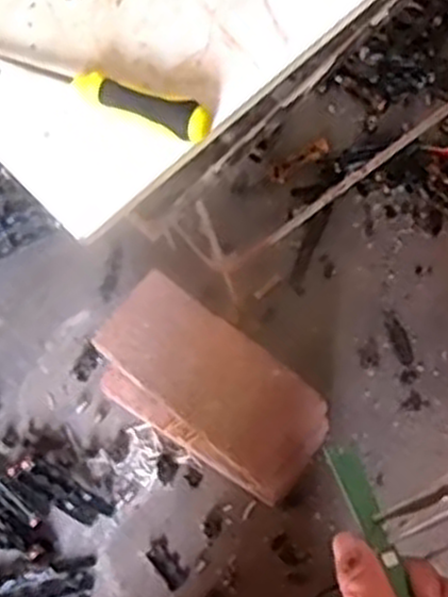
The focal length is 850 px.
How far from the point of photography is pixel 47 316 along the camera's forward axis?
0.945 m

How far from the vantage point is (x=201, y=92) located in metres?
0.487

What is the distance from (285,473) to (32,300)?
14.13 inches

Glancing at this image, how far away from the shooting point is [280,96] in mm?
493

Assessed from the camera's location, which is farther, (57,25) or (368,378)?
(368,378)

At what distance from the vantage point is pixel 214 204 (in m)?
0.960

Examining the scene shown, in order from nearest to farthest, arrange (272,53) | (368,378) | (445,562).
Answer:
(272,53) → (445,562) → (368,378)

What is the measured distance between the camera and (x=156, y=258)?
932mm

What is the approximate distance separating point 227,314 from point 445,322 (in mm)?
230

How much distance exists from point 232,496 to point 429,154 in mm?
425

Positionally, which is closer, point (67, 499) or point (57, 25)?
point (57, 25)

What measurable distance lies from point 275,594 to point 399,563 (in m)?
0.426

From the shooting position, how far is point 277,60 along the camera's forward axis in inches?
19.38

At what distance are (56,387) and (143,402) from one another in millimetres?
116

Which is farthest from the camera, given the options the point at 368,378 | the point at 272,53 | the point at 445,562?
the point at 368,378

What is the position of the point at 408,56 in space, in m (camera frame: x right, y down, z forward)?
(0.214, -0.279, 0.979)

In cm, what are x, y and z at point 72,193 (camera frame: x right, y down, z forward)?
(-8.1, -5.7, 47.2)

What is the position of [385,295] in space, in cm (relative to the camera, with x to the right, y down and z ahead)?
(17.2, -0.3, 88.5)

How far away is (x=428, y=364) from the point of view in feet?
2.772

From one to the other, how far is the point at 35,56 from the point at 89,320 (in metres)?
0.455

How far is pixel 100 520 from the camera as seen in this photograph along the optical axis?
840 millimetres

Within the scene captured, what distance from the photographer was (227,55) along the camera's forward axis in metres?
0.494

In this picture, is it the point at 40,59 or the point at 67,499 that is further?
the point at 67,499
